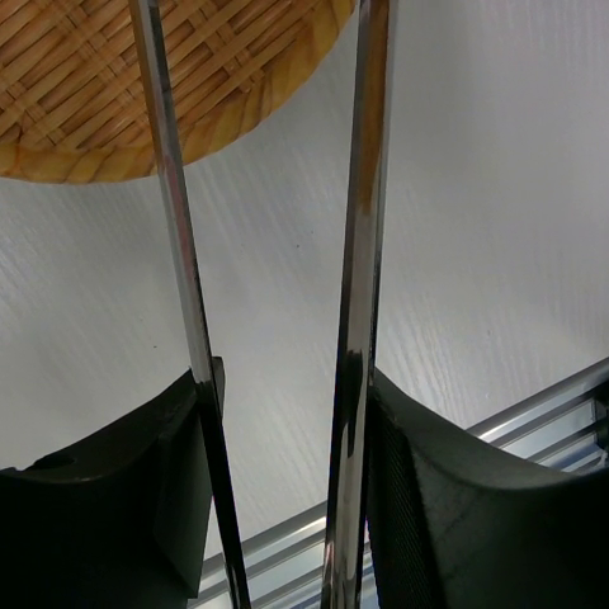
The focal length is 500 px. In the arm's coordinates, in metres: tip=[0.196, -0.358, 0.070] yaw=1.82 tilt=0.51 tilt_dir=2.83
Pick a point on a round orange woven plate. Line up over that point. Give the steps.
Round orange woven plate: pixel (22, 89)
Going straight down, the gripper lands at: (244, 294)
Error right in the picture ≈ -0.064 m
Error up in the picture ≈ 0.078 m
Picture right, in the arm's axes = (cos(yaw), sin(yaw)) = (cos(1.82), sin(1.82)) = (-0.247, 0.969)
Picture up, in the arm's axes = (-sin(yaw), cos(yaw)) = (-0.969, -0.247)
Move = error right * picture right + error up * picture up = -0.064 * (-0.247, 0.969) + 0.078 * (-0.969, -0.247) = (-0.060, -0.081) m
Target = tip + move = (0.196, -0.358) + (-0.060, -0.081) = (0.136, -0.439) m
Length of the move = sqrt((-0.060)^2 + (-0.081)^2) = 0.101 m
Lined up to begin with (within 0.02 m)? 0.101 >= 0.02, so no
